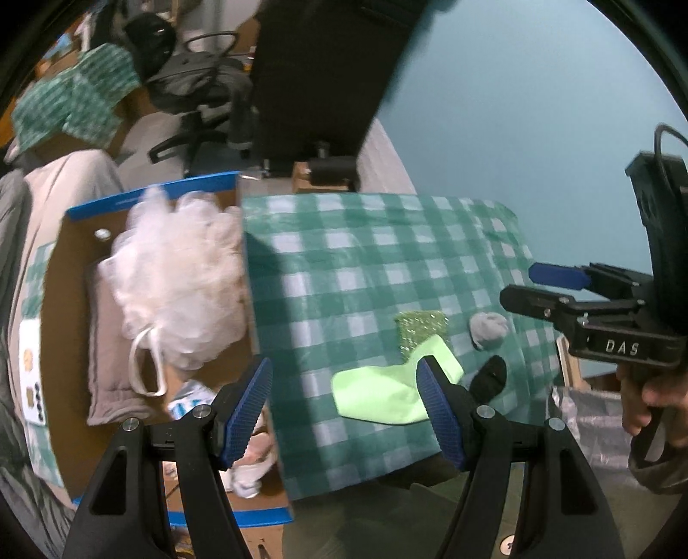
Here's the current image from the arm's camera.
[INFO] which farther the surface at column 231, row 120 or the light green cloth at column 379, row 396: The surface at column 231, row 120
[INFO] nearer to lens (the green checked table at column 365, row 258 / the white bath loofah at column 180, row 292): The white bath loofah
[INFO] the glittery green sponge at column 419, row 329 range from camera: 33 cm
[INFO] distance camera to the grey sock ball at column 488, row 329: 32 cm
[INFO] the white bath loofah at column 180, row 292 ↔ the glittery green sponge at column 419, row 329 distance: 27 cm
[INFO] distant one of the surface at column 209, row 410, the surface at column 298, row 368: The surface at column 298, row 368
[INFO] estimated depth of the black sock at column 488, row 378: 30 cm
